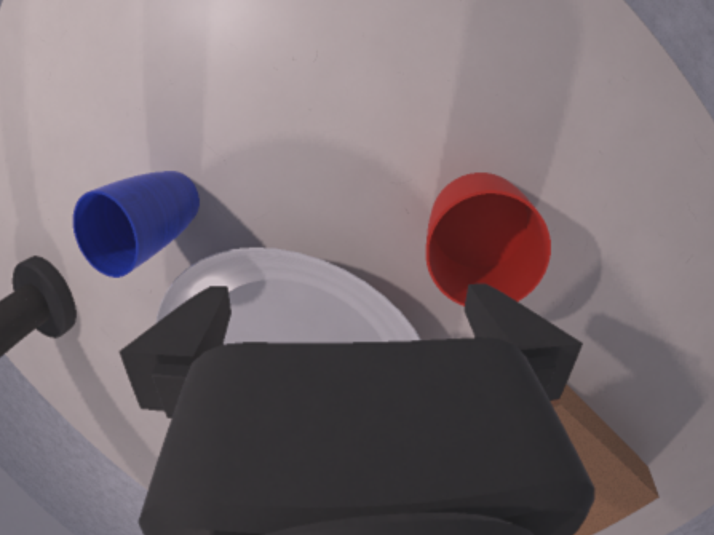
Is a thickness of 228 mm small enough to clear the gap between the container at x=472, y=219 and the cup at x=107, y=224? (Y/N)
N
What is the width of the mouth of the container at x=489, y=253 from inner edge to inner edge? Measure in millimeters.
approximately 63 mm
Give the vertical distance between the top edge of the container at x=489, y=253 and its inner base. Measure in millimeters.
approximately 49 mm
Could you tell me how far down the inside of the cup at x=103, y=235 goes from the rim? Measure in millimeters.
approximately 76 mm
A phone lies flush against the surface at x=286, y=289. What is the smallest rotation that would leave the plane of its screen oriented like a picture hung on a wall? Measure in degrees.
approximately 89°
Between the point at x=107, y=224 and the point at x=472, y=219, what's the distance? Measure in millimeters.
approximately 238 mm
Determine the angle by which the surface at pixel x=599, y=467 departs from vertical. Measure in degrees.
approximately 90°
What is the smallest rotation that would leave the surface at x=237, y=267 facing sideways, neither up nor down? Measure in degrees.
approximately 60°
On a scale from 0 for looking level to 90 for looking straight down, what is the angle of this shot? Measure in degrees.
approximately 64°
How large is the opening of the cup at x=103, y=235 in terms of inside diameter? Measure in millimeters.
approximately 51 mm
